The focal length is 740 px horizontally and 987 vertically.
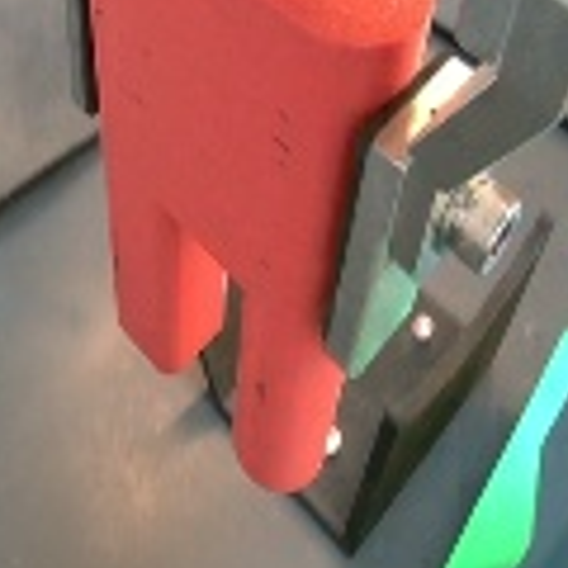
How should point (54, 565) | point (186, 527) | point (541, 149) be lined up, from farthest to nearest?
point (541, 149) > point (186, 527) > point (54, 565)

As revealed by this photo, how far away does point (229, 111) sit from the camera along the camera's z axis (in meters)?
0.13

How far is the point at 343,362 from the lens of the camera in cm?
14.9

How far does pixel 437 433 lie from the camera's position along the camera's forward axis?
1.131 feet

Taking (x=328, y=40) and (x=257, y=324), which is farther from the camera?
(x=257, y=324)

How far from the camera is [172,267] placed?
0.18 metres

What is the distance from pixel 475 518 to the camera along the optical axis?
0.28 meters

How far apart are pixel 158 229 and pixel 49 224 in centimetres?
24.1

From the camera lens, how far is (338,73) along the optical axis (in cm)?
11.5

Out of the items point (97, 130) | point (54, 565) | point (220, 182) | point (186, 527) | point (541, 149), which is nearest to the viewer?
point (220, 182)

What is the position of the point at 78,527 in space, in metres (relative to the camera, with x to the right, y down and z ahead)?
(-0.087, 0.078, 0.303)

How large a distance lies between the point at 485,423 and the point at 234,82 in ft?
0.90

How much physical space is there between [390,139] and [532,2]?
0.02 meters

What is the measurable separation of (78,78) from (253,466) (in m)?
0.09

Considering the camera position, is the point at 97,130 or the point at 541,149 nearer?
the point at 97,130

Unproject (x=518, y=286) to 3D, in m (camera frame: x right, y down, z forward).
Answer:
(0.101, 0.001, 0.340)

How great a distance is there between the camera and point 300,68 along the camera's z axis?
4.64 inches

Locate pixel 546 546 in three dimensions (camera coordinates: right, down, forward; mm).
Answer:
(65, 50, 193)

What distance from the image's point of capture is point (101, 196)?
0.41 m

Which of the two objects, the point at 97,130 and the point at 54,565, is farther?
the point at 97,130

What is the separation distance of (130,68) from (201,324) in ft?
0.23

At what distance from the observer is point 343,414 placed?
34.9 cm
